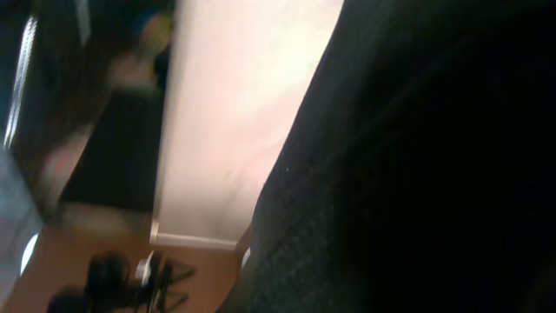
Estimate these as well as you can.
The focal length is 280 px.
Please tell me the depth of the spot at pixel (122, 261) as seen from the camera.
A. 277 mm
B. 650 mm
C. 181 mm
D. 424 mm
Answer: B. 650 mm
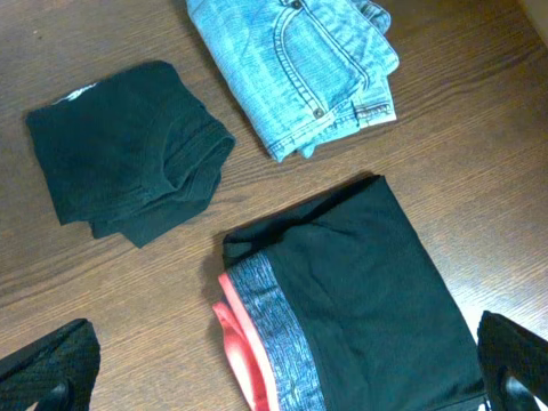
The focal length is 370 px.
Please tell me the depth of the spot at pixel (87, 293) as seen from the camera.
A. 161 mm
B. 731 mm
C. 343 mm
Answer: C. 343 mm
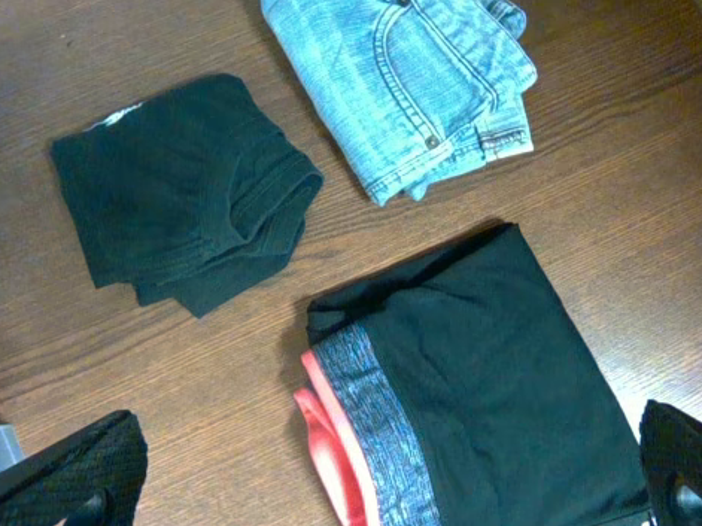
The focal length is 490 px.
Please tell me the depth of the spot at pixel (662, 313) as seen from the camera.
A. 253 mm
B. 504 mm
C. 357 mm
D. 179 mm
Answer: C. 357 mm
